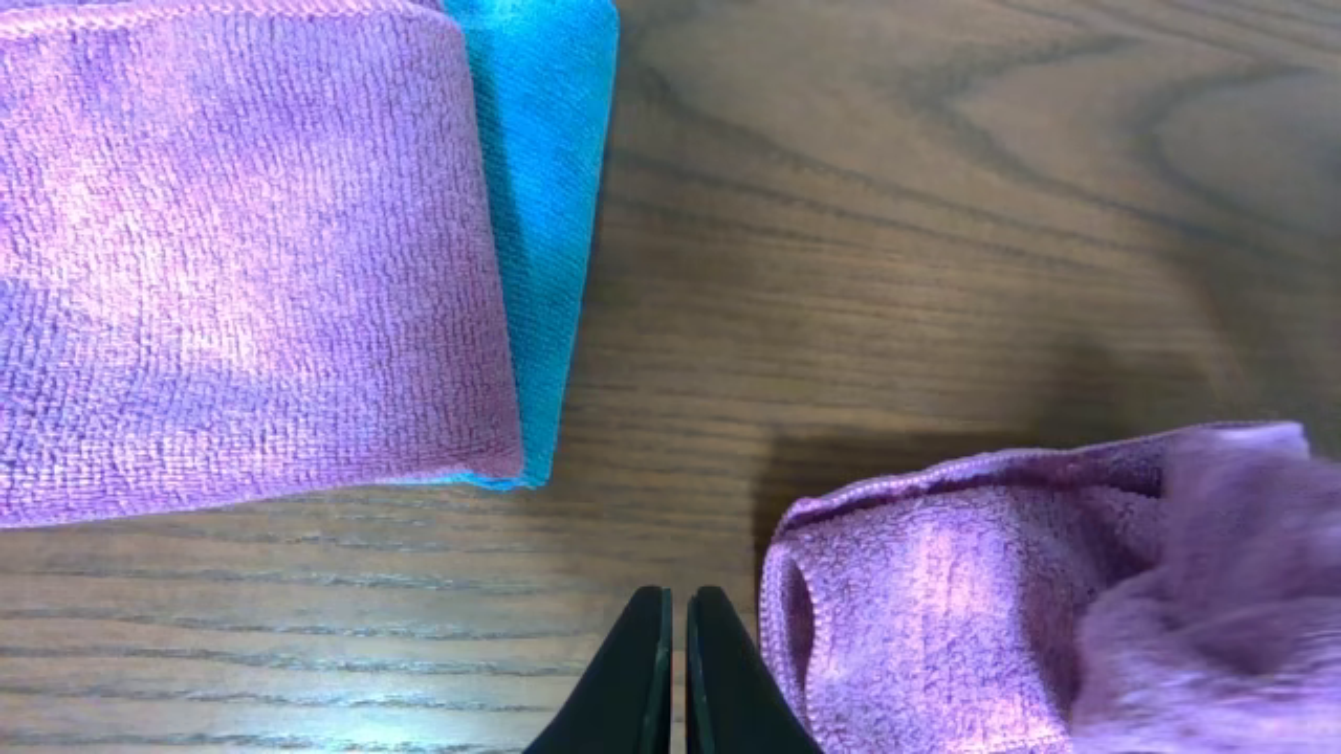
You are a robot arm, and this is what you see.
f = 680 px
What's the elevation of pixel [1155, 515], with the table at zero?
Pixel [1155, 515] is 52 mm above the table.
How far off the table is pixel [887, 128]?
Pixel [887, 128] is 0 mm above the table.
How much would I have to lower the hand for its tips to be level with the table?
The fingertips are 105 mm off the table.
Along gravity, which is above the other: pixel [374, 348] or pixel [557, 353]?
The one that's higher is pixel [374, 348].
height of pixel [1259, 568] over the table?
Relative to the table, the height of pixel [1259, 568] is 83 mm.
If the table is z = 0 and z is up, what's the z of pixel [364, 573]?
Relative to the table, the height of pixel [364, 573] is 0 mm.
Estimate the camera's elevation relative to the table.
The lens's height over the table is 202 mm.
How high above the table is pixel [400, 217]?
Measured up from the table, pixel [400, 217] is at 52 mm.
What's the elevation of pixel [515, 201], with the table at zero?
Measured up from the table, pixel [515, 201] is at 30 mm.
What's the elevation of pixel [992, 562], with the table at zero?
Measured up from the table, pixel [992, 562] is at 45 mm.
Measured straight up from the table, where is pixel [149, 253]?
Pixel [149, 253] is 53 mm above the table.
